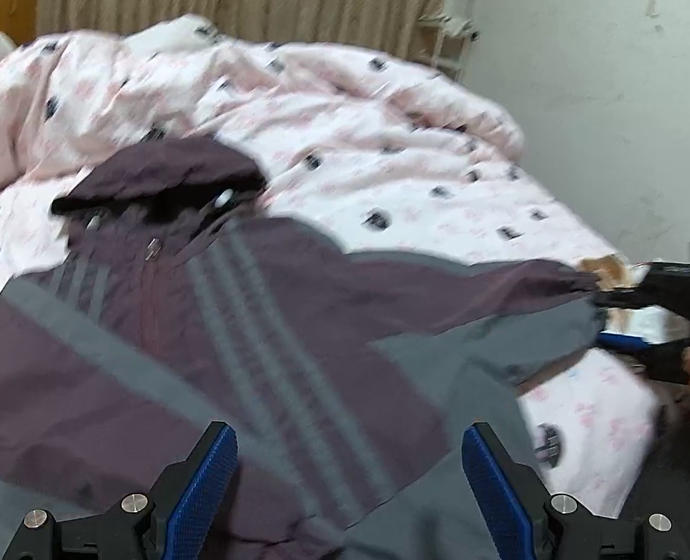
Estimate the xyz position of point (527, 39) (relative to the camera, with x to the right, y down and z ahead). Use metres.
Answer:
(0.865, -1.212, 1.375)

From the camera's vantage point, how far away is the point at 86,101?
0.36 m

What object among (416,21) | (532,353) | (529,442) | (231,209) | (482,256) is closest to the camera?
(529,442)

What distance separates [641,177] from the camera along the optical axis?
0.98 meters

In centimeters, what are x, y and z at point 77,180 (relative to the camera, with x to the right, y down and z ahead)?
(-33.5, -14.0, 37.1)

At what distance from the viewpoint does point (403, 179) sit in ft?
1.64

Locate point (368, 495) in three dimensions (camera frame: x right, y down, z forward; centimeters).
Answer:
(1.1, 9.7, 14.8)

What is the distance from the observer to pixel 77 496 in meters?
0.11

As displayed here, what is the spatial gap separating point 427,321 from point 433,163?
35.9cm

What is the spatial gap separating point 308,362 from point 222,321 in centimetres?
6.0

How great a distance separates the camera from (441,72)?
1907 millimetres

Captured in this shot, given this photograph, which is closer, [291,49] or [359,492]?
[359,492]

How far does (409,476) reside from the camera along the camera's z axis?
158 millimetres

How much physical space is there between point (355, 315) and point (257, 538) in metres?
0.17

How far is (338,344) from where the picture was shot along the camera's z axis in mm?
227

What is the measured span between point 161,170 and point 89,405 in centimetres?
25.8

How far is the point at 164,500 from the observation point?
0.07 meters

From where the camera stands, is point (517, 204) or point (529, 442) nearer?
point (529, 442)

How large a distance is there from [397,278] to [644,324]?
28.1 cm

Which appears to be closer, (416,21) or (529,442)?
(529,442)

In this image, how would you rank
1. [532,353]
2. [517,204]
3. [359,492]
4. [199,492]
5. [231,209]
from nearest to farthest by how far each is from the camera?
[199,492] → [359,492] → [532,353] → [231,209] → [517,204]

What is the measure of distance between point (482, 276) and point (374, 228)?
0.13 metres

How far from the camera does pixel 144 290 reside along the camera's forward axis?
0.751ft
